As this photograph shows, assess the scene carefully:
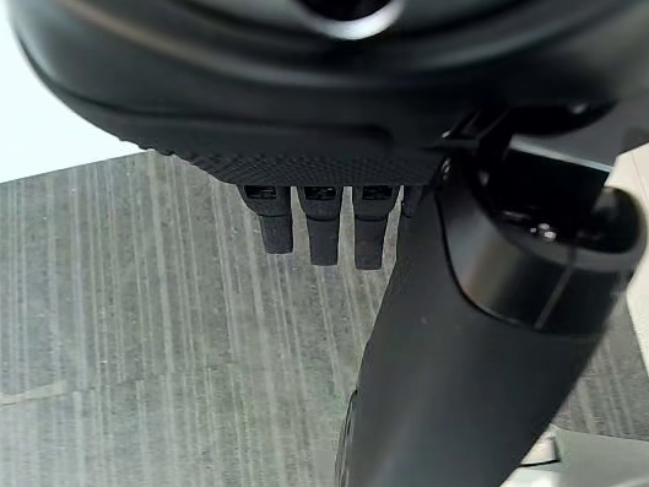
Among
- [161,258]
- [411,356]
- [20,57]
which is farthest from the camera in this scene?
[161,258]

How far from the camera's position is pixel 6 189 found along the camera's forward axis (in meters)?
0.705

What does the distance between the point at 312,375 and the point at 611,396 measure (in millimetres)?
443

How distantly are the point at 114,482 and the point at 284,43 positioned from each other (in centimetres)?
72.9

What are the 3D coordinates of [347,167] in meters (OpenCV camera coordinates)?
(0.005, -0.016, 0.078)

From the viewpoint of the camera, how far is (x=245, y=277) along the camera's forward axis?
62.1cm

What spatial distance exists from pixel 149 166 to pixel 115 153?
0.208 feet

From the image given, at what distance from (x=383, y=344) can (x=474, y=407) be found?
0.022m

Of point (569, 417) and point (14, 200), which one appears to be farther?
point (14, 200)

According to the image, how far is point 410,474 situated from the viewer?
0.080 m

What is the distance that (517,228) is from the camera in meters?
0.052

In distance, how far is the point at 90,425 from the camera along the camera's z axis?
60.1 centimetres

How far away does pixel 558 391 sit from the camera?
57 millimetres

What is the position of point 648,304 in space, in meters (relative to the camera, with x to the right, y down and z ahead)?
(0.430, 0.081, 0.458)

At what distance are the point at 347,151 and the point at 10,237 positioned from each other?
82.8cm

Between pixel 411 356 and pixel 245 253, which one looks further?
pixel 245 253

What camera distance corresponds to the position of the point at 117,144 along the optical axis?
2.203ft

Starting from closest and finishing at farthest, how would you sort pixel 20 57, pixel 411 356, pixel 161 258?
pixel 411 356 < pixel 20 57 < pixel 161 258

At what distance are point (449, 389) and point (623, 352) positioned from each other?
63.2cm

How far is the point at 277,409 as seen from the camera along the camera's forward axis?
571mm

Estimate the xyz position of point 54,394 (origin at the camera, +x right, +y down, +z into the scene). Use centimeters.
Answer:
(-42.8, 24.1, 61.8)

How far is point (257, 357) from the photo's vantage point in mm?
592

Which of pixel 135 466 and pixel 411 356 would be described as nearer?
pixel 411 356
